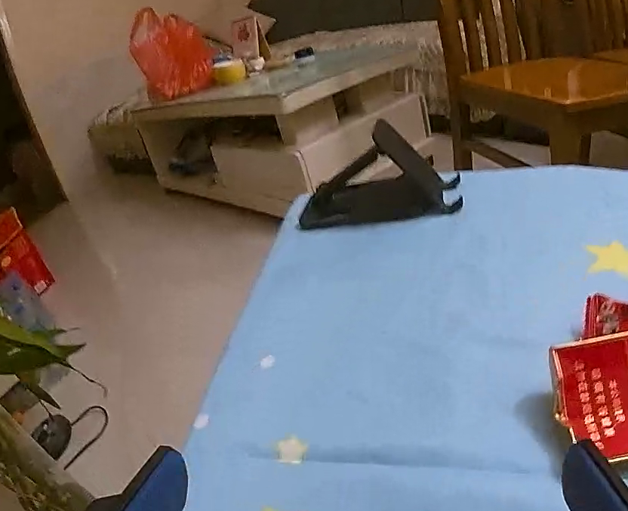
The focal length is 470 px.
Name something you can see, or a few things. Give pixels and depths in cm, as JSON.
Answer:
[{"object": "blue cartoon tablecloth", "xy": [407, 326], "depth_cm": 27.9}, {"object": "black phone stand", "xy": [377, 186], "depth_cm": 41.6}, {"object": "coffee table", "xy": [279, 114], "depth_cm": 119.0}]

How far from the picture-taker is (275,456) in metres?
0.225

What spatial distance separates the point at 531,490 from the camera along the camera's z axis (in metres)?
0.167

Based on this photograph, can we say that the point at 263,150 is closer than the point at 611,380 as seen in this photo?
No

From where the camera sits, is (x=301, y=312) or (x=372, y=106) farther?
(x=372, y=106)

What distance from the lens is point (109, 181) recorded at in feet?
9.268

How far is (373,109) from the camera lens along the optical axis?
1.434 m

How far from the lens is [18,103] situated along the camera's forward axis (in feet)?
8.515

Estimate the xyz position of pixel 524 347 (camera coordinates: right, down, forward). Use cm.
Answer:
(11.8, 5.0, 23.7)

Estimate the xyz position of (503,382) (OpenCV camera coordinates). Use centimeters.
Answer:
(9.9, 6.6, 22.2)

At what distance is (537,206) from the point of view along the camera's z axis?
0.358 meters

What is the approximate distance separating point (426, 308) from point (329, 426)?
0.338ft

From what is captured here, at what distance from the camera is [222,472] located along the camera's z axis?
22.3 cm

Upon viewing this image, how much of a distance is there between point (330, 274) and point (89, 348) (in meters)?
1.142

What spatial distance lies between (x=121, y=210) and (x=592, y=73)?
6.846 feet

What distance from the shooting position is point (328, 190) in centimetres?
43.6

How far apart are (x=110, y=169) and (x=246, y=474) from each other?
3.105 m

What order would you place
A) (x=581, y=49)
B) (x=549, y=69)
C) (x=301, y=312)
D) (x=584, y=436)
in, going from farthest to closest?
(x=581, y=49)
(x=549, y=69)
(x=301, y=312)
(x=584, y=436)
